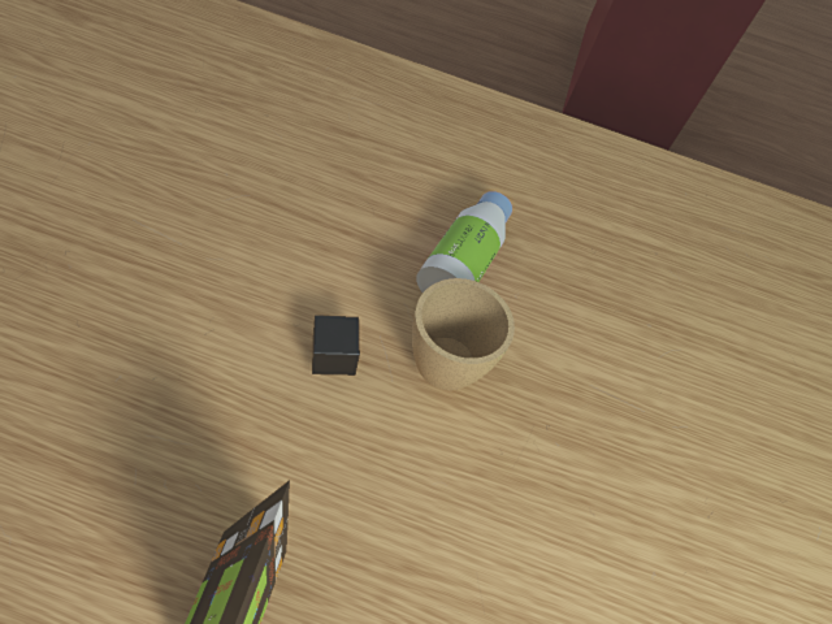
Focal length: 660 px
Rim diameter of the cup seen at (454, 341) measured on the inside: 6.3 cm
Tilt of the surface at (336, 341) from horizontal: 0°
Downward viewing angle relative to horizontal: 55°
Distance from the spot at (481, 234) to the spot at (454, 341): 8.9 cm
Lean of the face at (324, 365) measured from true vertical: 0°
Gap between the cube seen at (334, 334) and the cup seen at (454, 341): 3.8 cm
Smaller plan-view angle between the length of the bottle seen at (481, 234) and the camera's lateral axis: 62°
